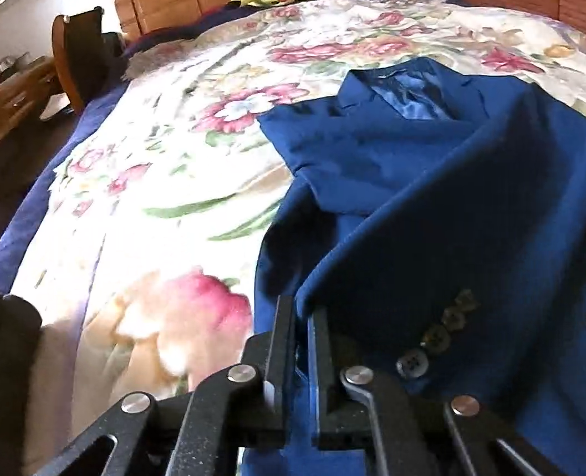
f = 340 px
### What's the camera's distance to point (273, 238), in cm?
25.8 cm

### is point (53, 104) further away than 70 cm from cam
Yes

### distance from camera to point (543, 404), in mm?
142 mm

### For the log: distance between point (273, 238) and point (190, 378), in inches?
4.7 in

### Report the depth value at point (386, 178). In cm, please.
30.3 cm

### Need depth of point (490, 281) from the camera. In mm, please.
187 mm

